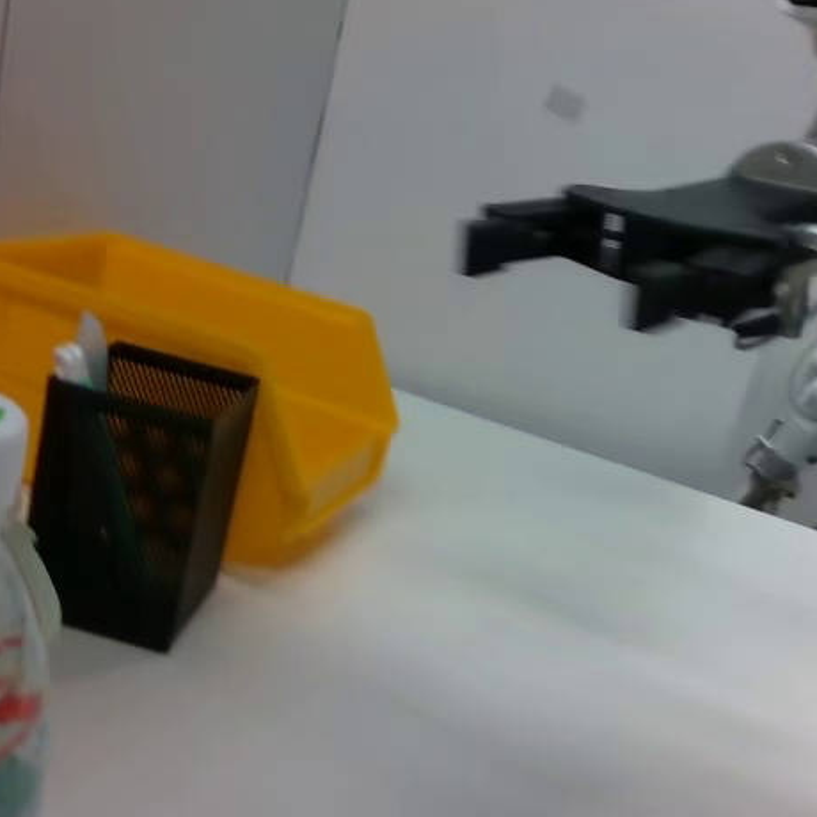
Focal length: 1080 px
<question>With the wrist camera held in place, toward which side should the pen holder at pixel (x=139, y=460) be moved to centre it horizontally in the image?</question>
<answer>right</answer>
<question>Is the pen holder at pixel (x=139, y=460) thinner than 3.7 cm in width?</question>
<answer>no</answer>
